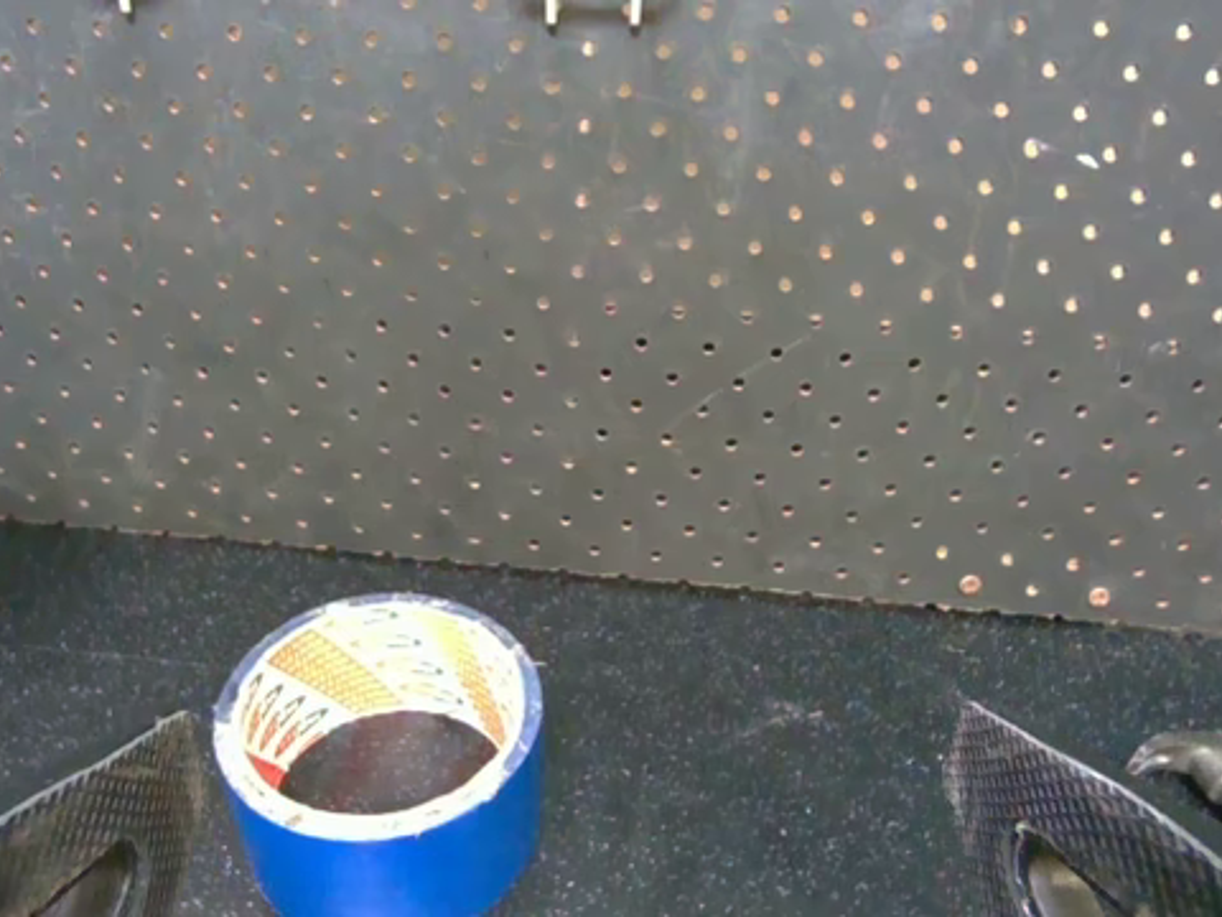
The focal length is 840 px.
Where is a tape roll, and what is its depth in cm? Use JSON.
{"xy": [380, 658], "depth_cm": 27.8}
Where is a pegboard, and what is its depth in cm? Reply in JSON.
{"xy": [803, 296], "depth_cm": 30.3}
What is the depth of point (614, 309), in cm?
31.4
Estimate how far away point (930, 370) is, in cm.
30.7
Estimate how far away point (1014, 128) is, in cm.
27.4
